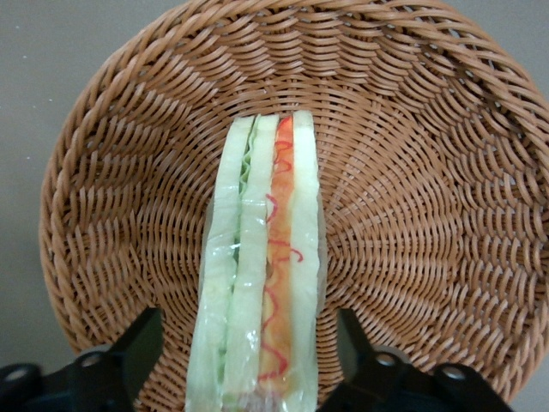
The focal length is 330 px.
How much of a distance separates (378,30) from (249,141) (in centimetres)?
8.4

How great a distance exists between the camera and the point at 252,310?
0.127m

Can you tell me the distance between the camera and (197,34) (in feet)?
0.536

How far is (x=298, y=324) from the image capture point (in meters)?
0.128

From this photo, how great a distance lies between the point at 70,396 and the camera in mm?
92

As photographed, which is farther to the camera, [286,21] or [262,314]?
[286,21]

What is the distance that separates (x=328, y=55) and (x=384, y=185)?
85mm

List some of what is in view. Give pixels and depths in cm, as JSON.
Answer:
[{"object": "sandwich", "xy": [262, 266], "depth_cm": 13.7}]

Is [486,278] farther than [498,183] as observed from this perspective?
Yes

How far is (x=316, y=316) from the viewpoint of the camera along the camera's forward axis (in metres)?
0.136

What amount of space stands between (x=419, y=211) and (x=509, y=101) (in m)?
0.079

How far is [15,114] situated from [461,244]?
0.310 metres

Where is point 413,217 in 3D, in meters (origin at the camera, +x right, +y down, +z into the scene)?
(0.088, 0.005, 0.214)

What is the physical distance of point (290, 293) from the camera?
0.435 feet

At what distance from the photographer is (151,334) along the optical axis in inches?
5.47

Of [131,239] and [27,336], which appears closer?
[131,239]

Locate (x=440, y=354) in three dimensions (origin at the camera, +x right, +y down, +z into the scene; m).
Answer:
(0.110, 0.096, 0.222)

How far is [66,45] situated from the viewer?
0.213 metres
